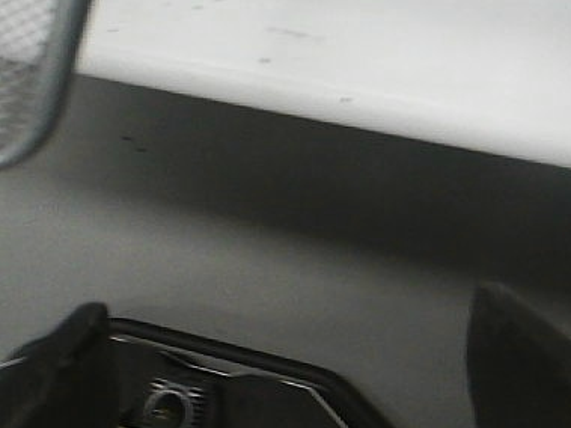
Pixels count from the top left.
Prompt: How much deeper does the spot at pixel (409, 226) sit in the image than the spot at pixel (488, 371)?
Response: 745 mm behind.

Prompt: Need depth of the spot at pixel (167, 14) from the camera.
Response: Estimated at 261 mm.

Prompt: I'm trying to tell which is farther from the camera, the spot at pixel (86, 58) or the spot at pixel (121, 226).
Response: The more distant is the spot at pixel (121, 226).

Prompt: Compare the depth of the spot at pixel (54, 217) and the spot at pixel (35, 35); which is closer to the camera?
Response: The spot at pixel (35, 35) is closest.

